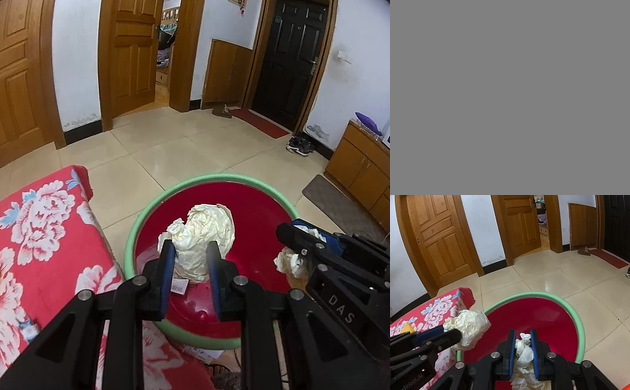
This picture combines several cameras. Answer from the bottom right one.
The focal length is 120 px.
Can you tell if point (512, 267) is more than 1 m away from the camera?
(a) No
(b) Yes
b
Can you tell if point (534, 287) is more than 0.51 m away from the camera?
(a) No
(b) Yes
b
Can you tell if the crumpled white tissue at pixel (525, 353) is more than 0.2 m away from the camera?
(a) No
(b) Yes
a
Can you tell if point (474, 251) is more than 0.6 m away from the camera?
(a) Yes
(b) No
a
Can you tell if point (532, 228) is more than 1 m away from the camera?
(a) No
(b) Yes
b
Can you tell if point (457, 215) is more than 0.5 m away from the camera?
(a) Yes
(b) No
a
How far off is point (483, 207) from whoever took this picture?
(a) 0.42 m
(b) 0.83 m
(c) 1.18 m
(d) 0.59 m
c
